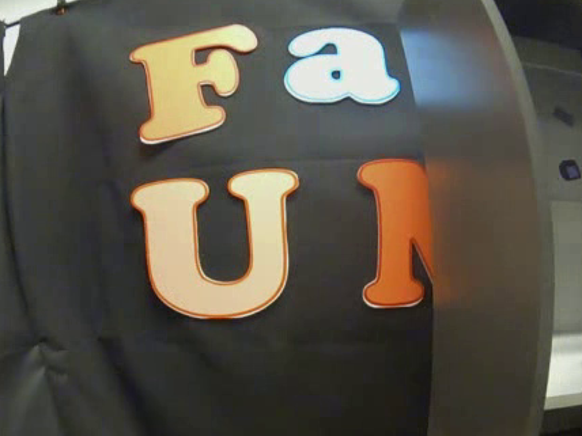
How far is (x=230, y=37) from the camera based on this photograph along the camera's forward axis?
0.924 meters

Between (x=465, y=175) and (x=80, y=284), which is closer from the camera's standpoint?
(x=465, y=175)

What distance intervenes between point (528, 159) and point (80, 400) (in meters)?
0.888

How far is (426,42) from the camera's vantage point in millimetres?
599

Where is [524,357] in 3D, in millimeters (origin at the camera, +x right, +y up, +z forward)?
(225, -134, 350)

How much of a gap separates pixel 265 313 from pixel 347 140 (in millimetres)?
416

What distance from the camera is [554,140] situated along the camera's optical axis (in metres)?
0.659

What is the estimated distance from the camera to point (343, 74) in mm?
898

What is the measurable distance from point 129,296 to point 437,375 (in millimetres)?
616

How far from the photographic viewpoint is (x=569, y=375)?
38.1 centimetres

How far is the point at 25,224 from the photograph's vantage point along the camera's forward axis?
2.471ft

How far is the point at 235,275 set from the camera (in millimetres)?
819

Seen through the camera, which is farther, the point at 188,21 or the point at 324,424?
the point at 188,21

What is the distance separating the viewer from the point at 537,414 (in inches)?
12.41

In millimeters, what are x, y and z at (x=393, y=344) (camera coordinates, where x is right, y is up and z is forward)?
(200, -264, 779)

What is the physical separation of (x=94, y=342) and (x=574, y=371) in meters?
0.854

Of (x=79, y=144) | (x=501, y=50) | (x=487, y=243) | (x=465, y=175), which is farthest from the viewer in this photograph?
(x=79, y=144)

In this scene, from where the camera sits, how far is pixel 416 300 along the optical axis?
2.565ft

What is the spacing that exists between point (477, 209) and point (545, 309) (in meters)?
0.183

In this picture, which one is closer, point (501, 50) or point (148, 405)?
point (501, 50)

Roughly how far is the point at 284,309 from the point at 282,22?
742 millimetres

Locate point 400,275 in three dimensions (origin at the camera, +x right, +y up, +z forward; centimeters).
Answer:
(20.5, -11.4, 78.9)

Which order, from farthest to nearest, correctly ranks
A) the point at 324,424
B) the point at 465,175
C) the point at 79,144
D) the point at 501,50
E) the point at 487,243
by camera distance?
the point at 79,144 > the point at 324,424 > the point at 465,175 > the point at 487,243 > the point at 501,50
